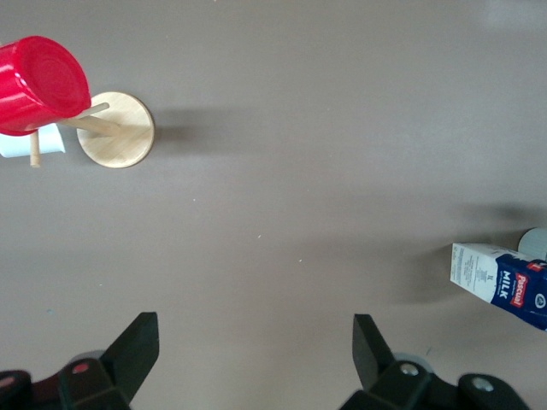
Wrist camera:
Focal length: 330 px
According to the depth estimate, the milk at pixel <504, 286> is 18.5 inches from the camera.
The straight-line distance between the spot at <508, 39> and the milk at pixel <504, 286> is 16.3 inches.
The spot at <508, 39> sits 21.9 inches from the camera.
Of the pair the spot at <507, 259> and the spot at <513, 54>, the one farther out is the spot at <513, 54>.
